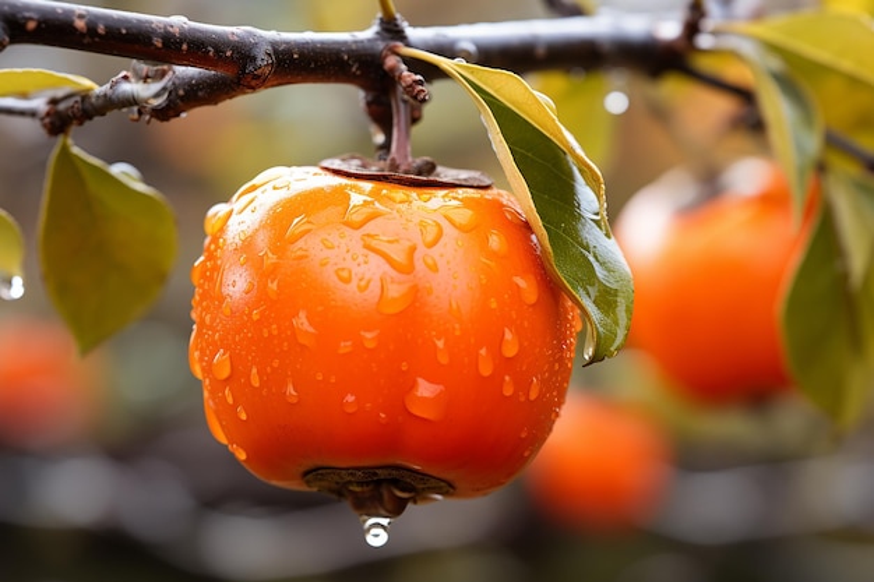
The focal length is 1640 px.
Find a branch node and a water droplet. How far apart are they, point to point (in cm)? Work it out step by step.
Branch node: at (404, 76), depth: about 29.6 cm
Water droplet: at (393, 251), depth: about 28.8 cm
Difference across the image: about 3.2 cm
Depth difference = 29.6 - 28.8 = 0.8 cm
Straight-line distance = sqrt(difference across the image^2 + depth difference^2) = sqrt(3.2^2 + 0.8^2) = 3.3 cm
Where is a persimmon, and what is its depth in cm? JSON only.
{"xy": [377, 335], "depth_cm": 28.5}
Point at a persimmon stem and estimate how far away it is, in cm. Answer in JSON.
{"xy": [400, 133], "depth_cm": 31.5}
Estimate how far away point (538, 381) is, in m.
0.295
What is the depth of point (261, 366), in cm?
28.9
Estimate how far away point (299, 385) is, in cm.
28.6
